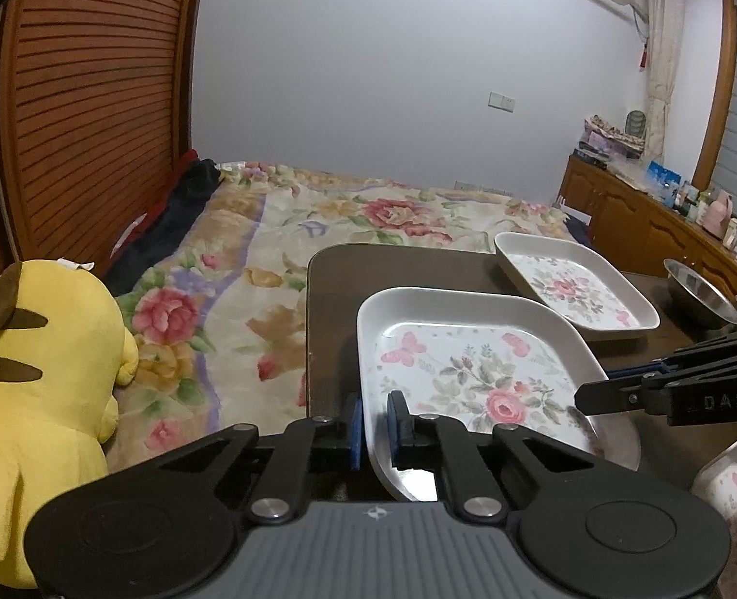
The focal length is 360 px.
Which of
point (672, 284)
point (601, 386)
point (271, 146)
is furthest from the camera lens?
point (271, 146)

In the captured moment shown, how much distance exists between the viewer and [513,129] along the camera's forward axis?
73.34 inches

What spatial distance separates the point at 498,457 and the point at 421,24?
2074 millimetres

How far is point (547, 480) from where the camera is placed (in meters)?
0.061

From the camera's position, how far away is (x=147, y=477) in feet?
0.204

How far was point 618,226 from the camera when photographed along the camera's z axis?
61.83 inches

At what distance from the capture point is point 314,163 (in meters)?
1.905

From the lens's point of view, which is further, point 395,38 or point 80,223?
point 395,38

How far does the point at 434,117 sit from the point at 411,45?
44.3 centimetres

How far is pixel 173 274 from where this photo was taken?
0.577 metres

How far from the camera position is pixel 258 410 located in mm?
440

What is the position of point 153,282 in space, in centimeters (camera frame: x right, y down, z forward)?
(-36.7, -3.3, 53.5)

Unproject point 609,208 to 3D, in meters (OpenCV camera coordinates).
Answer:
(1.337, -0.528, 1.641)

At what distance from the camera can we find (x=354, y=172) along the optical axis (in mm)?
1963

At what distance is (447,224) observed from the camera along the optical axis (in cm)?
108.6

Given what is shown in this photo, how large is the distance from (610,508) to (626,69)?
9.060 feet

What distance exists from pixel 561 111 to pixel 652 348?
2.181 m

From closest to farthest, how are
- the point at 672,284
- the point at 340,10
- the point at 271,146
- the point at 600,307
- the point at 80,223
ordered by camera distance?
the point at 600,307
the point at 672,284
the point at 80,223
the point at 340,10
the point at 271,146

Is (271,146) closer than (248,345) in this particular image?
No

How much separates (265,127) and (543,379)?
6.445ft

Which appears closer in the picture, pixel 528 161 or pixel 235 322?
pixel 235 322

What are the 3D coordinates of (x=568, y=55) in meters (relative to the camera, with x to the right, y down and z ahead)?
(1.196, -1.514, 1.565)

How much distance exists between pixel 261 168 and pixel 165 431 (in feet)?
3.249
